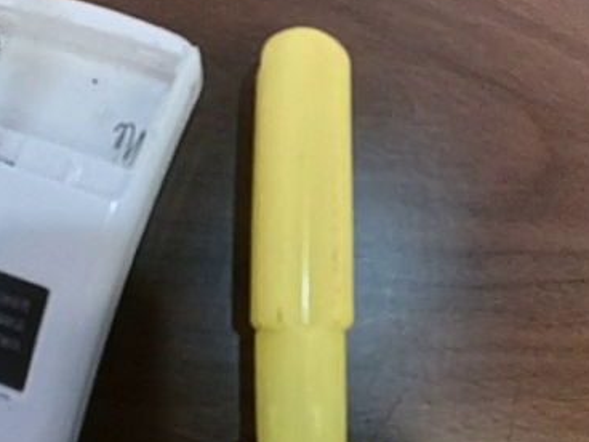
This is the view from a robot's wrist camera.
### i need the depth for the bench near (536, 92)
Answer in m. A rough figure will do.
0.12

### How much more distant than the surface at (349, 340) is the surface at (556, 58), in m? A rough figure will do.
0.02

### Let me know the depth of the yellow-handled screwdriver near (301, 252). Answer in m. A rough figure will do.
0.09

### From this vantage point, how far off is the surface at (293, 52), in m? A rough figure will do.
0.10

